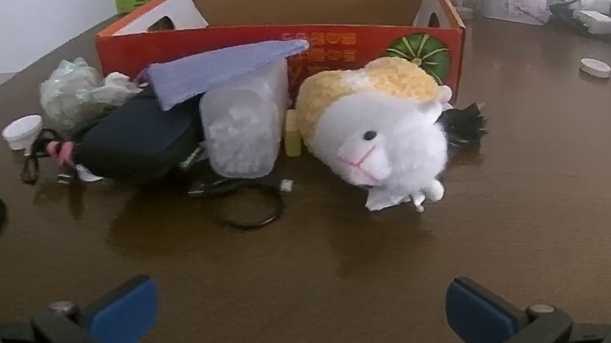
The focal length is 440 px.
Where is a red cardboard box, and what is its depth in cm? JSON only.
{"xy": [352, 41], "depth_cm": 34.4}
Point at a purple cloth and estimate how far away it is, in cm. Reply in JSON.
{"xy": [220, 71], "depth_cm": 26.2}
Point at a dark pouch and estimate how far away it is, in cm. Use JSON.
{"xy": [136, 142], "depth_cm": 25.2}
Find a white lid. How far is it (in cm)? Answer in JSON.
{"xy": [23, 130], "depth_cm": 34.8}
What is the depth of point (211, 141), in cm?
27.9
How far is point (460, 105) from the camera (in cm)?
37.4
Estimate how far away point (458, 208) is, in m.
0.261
